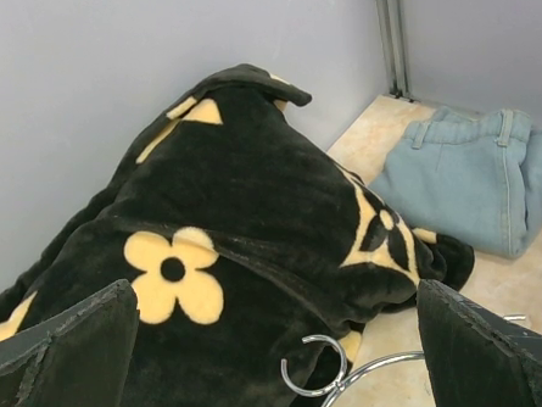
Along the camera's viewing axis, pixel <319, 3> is 27.5 in out.
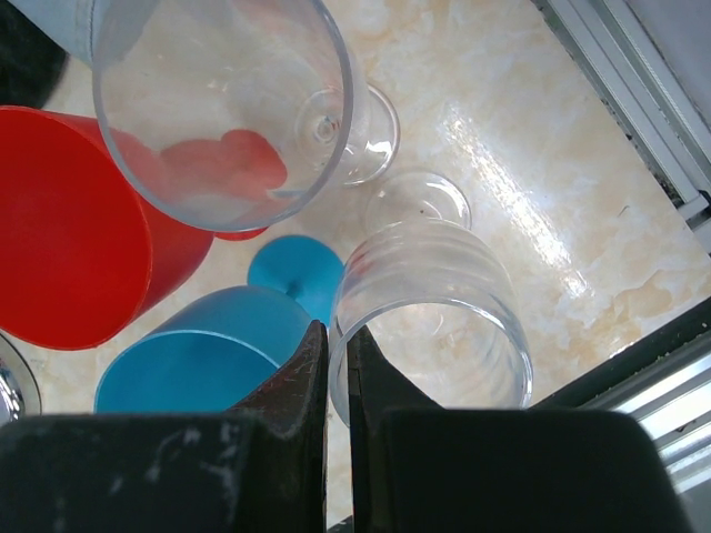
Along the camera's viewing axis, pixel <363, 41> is 10.6 in out.
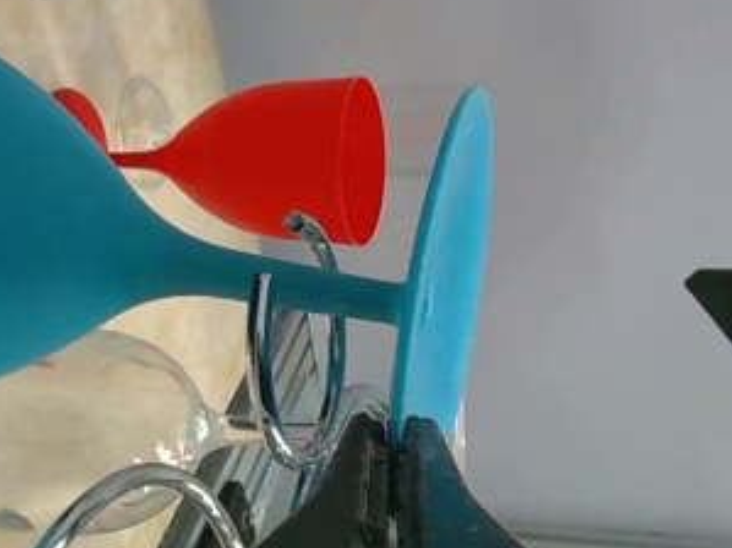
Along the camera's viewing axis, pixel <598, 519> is 38.9 in out.
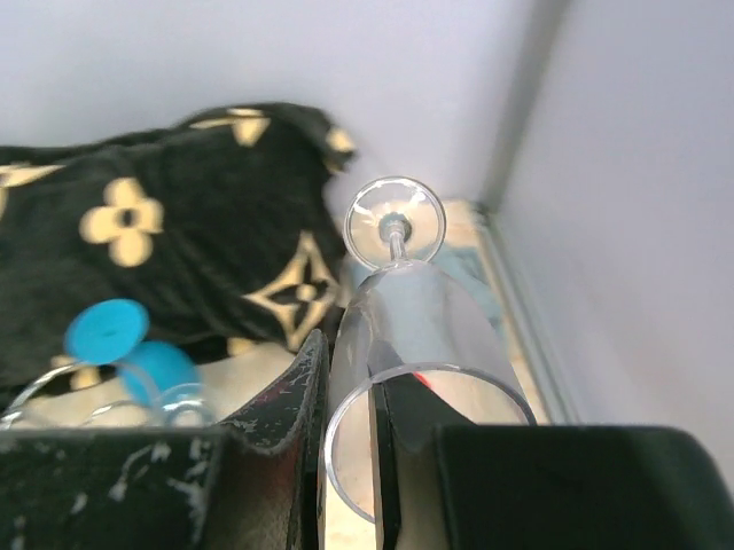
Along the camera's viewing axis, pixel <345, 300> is 29.3 in out.
